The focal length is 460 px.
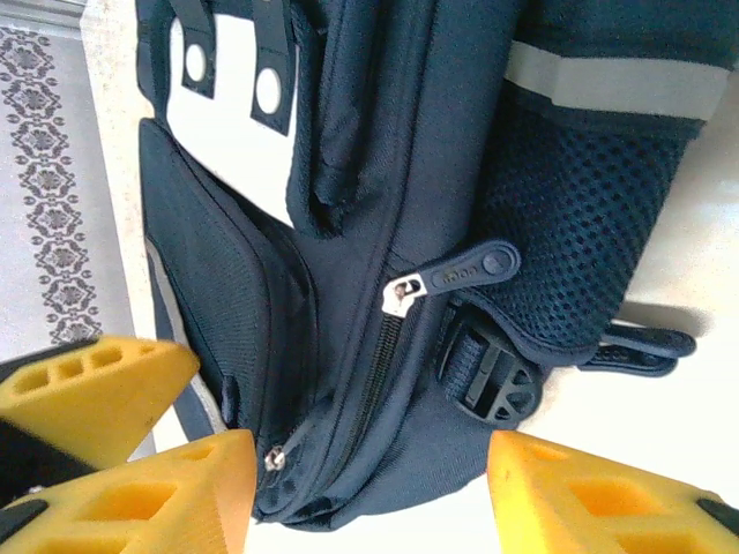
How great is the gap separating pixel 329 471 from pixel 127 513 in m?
0.128

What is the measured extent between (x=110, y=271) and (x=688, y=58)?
805 millimetres

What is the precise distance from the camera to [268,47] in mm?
145

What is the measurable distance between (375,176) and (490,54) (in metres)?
0.045

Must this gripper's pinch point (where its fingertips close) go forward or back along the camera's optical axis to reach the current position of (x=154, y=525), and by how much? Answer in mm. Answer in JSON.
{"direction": "back", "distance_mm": 35}

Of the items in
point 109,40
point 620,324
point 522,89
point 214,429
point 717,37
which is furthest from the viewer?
point 109,40

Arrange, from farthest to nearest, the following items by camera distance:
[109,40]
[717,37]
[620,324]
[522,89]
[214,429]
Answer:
[109,40] > [214,429] > [620,324] > [522,89] > [717,37]

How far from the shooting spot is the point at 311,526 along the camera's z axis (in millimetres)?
233

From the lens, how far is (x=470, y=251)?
13.6 cm

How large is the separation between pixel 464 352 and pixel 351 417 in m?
0.053

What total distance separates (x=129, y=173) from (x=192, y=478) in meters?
0.621

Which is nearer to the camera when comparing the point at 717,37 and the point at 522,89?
the point at 717,37

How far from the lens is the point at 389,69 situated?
0.408 feet

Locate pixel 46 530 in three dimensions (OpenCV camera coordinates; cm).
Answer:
(-4.1, 3.2, 5.7)

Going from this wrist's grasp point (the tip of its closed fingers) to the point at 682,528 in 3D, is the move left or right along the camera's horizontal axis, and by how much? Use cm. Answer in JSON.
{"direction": "right", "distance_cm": 4.0}

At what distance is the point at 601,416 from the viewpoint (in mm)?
174

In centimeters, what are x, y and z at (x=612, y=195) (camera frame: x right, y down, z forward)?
(5.9, -2.1, 11.0)

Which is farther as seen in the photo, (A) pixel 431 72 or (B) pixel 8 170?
(B) pixel 8 170

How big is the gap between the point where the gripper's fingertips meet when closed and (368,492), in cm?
12.5

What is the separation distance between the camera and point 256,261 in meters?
0.161

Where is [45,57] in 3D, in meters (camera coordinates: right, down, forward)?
(-0.491, -0.341, 0.681)

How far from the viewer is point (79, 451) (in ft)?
0.564

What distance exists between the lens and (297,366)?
17.6cm

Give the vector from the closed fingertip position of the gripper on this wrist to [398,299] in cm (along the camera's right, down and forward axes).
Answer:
(0.9, -3.0, 5.5)

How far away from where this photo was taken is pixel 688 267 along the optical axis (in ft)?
0.474

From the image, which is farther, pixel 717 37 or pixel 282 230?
pixel 282 230

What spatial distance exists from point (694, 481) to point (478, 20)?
0.162m
